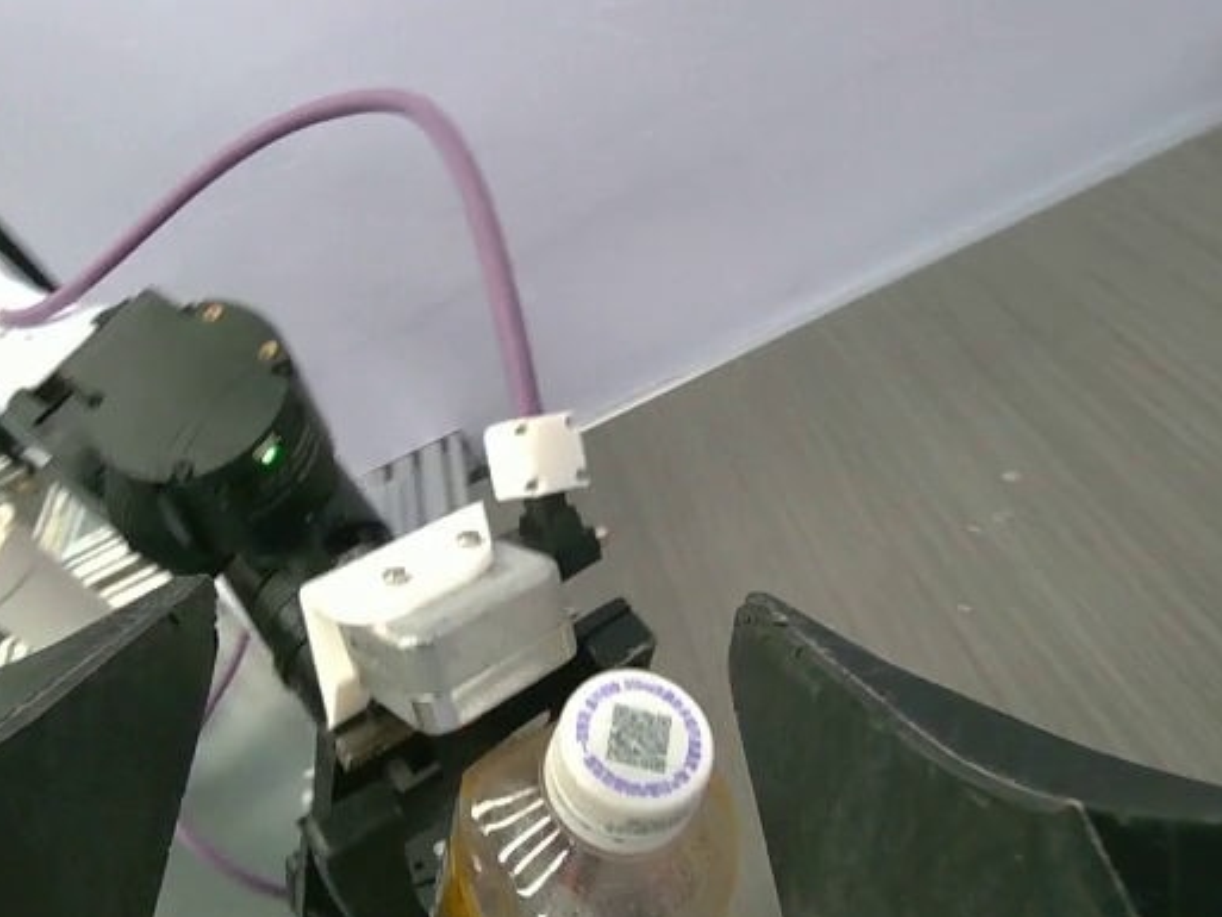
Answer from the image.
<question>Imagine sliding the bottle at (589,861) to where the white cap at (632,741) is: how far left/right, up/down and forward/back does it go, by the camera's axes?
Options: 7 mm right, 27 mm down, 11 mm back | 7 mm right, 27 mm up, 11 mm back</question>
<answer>7 mm right, 27 mm up, 11 mm back</answer>
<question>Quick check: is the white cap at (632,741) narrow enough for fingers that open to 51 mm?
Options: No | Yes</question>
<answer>Yes</answer>
